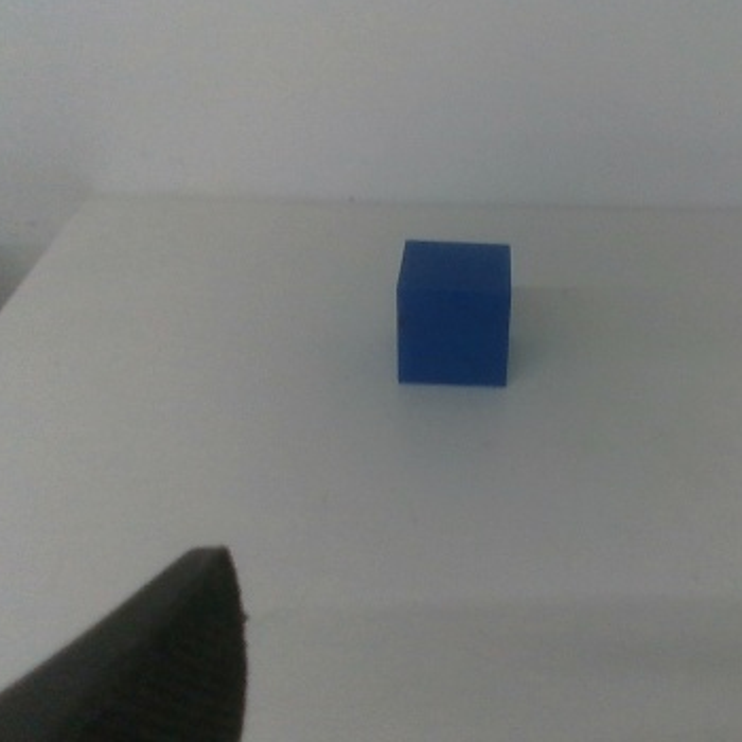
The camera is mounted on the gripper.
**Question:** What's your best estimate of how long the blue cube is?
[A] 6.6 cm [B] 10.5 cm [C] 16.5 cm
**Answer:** A

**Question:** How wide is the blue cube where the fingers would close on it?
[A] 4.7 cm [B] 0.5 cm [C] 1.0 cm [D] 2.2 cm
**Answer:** A

